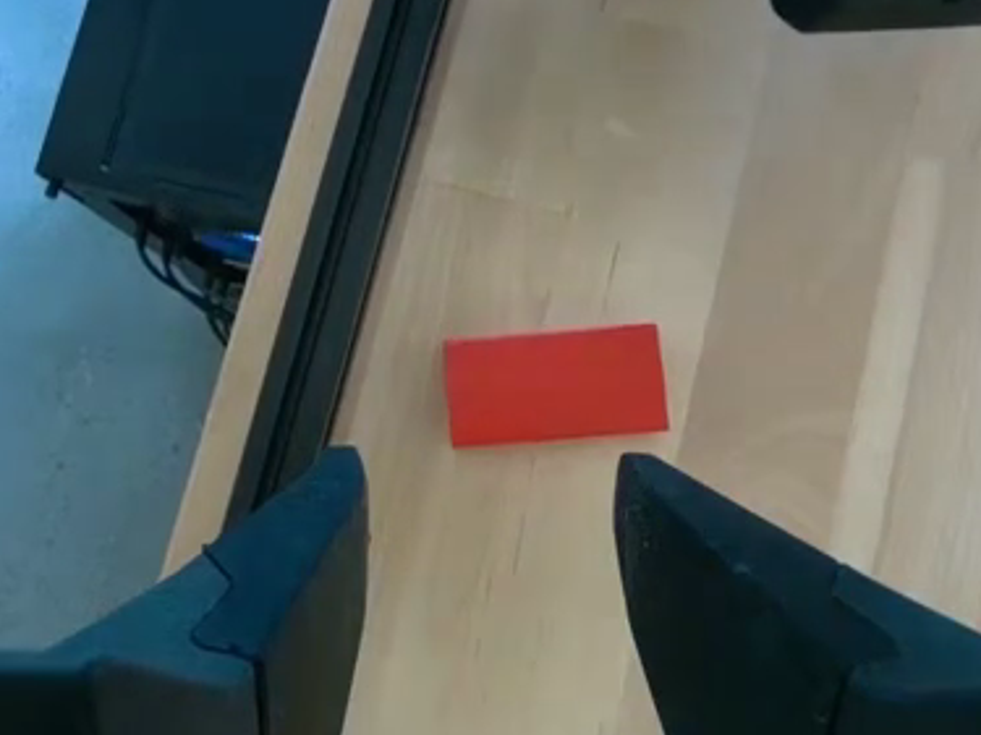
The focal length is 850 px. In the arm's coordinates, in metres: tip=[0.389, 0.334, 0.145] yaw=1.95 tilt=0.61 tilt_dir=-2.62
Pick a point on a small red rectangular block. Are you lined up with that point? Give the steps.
Small red rectangular block: pixel (558, 385)
Where the gripper would land if it went straight down: (502, 532)
Error right in the picture ≈ 0.017 m
Error up in the picture ≈ 0.040 m
Picture right, in the arm's axes = (cos(yaw), sin(yaw)) = (cos(1.95), sin(1.95)) = (-0.370, 0.929)
Picture up, in the arm's axes = (-sin(yaw), cos(yaw)) = (-0.929, -0.370)
Move = error right × picture right + error up × picture up = 0.017 × (-0.370, 0.929) + 0.040 × (-0.929, -0.370) = (-0.043, 0.001) m
Target = tip + move = (0.389, 0.334) + (-0.043, 0.001) = (0.346, 0.335) m
Length of the move = √((-0.043)² + 0.001²) = 0.043 m
Lined up (within 0.02 m)? 0.043 ≥ 0.02, so no
